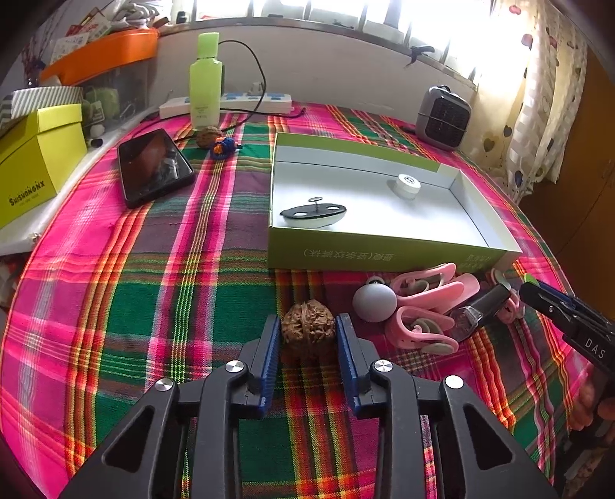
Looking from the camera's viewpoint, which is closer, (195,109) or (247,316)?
(247,316)

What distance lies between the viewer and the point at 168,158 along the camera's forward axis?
0.207 metres

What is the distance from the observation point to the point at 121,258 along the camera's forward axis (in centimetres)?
13.6

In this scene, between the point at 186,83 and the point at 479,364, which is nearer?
the point at 479,364

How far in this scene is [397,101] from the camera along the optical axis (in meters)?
0.530

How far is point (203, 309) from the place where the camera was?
0.127m

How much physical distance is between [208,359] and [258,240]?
0.288ft

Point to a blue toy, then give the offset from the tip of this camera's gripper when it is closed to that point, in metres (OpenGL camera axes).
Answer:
[224,148], offset (-0.091, 0.159, -0.098)

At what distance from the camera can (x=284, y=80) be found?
463mm

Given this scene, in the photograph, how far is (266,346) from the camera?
9.1 cm

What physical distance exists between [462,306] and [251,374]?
0.135 meters

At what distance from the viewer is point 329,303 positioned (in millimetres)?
143

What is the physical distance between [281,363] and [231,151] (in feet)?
0.740

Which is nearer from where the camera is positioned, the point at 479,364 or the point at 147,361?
the point at 147,361

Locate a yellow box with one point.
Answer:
(34, 161)

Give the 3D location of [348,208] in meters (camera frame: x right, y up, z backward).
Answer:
(0.036, 0.047, -0.205)

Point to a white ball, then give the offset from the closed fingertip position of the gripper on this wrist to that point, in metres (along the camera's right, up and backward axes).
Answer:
(373, 303), offset (0.037, 0.011, 0.005)

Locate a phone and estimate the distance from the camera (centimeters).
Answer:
[153,167], 19.5 centimeters

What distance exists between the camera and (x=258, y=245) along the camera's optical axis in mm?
162

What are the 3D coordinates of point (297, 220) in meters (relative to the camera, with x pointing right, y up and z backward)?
(-0.007, 0.027, -0.155)

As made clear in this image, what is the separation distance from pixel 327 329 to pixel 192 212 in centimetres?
14.2

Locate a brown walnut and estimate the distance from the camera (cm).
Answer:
[307,330], 10.7 cm

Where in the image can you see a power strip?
[226,104]
